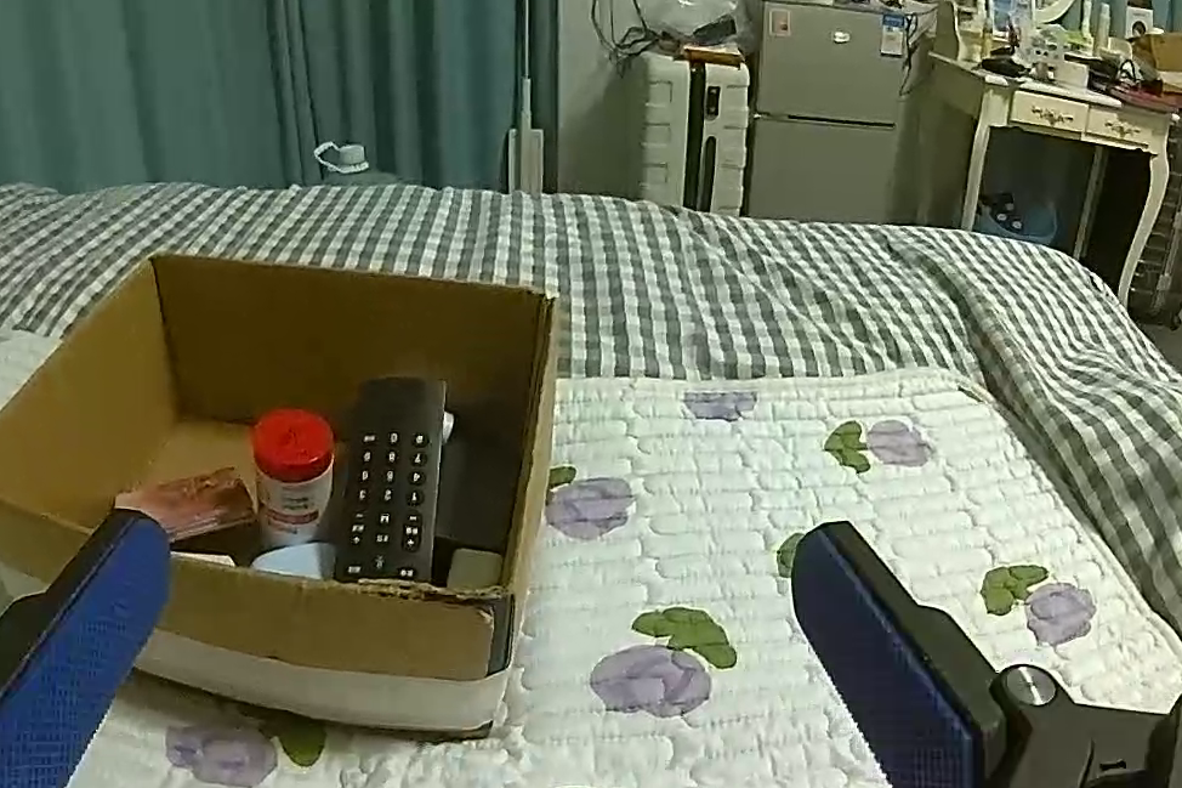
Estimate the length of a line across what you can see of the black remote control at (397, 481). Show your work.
Real size ≈ 4.6 cm
Endpoints: (337, 476), (438, 485)
Size in the image = √((438 − 337)² + (485 − 476)²) = 101 px
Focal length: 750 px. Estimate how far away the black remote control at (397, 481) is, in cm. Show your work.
Distance = focal length × real size / size in the image = 750 × 4.6 / 101 = 34.2 cm
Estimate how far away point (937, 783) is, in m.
0.057
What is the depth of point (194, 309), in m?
0.398
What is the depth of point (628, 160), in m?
2.117
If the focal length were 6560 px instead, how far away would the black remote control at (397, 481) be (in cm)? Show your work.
Distance = focal length × real size / size in the image = 6560 × 4.6 / 101 = 298.8 cm
